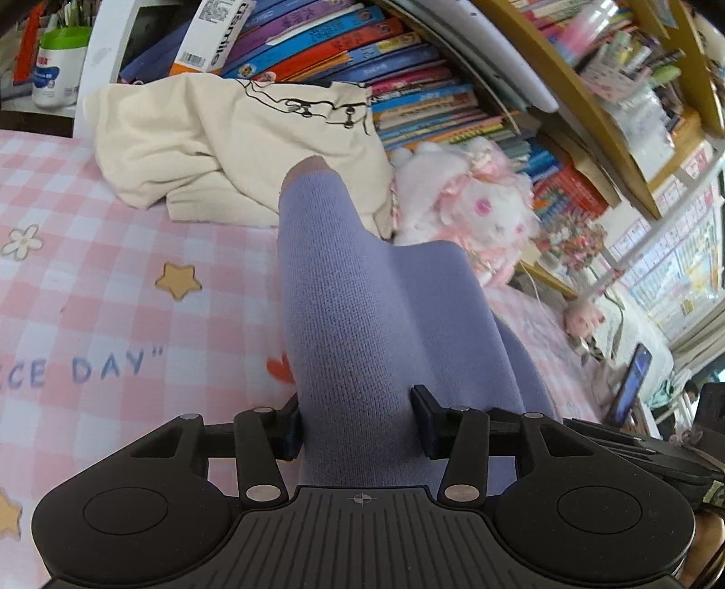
Q: Which is more close to camera, the purple knit garment at 363,326 or pixel 492,163?
A: the purple knit garment at 363,326
Q: Which is more close to camera, pixel 633,196 or the pink checked cloth at 113,281?
A: the pink checked cloth at 113,281
Q: Which is more close to camera, pixel 469,95 or pixel 564,124?
A: pixel 469,95
Q: Which is more close to camera, pixel 131,127 or pixel 534,282?
A: pixel 131,127
